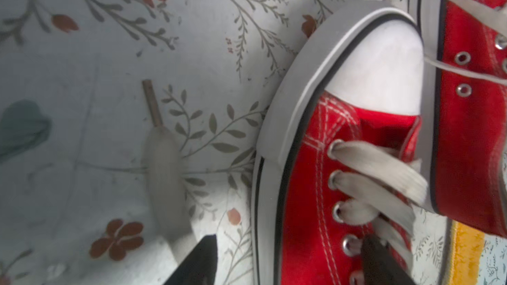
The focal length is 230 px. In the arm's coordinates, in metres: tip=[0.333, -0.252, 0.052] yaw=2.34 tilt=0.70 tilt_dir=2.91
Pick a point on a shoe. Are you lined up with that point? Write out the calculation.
Shoe: pixel (338, 179)
Where the gripper would land if it went straight down: (274, 234)
Gap right in the picture ≈ 0.028 m
Gap up in the picture ≈ 0.022 m
Picture right, in the arm's axes = (cos(yaw), sin(yaw)) = (cos(2.34), sin(2.34)) = (-0.696, 0.718)
Picture up, in the arm's axes = (-sin(yaw), cos(yaw)) = (-0.718, -0.696)
Move = gap right × picture right + gap up × picture up = 0.028 × (-0.696, 0.718) + 0.022 × (-0.718, -0.696) = (-0.035, 0.005) m
New position = tip + move = (0.333, -0.252) + (-0.035, 0.005) = (0.298, -0.247) m
Distance to move = √((-0.035)² + 0.005²) = 0.035 m
Lined up (within 0.02 m)? 0.035 ≥ 0.02, so no
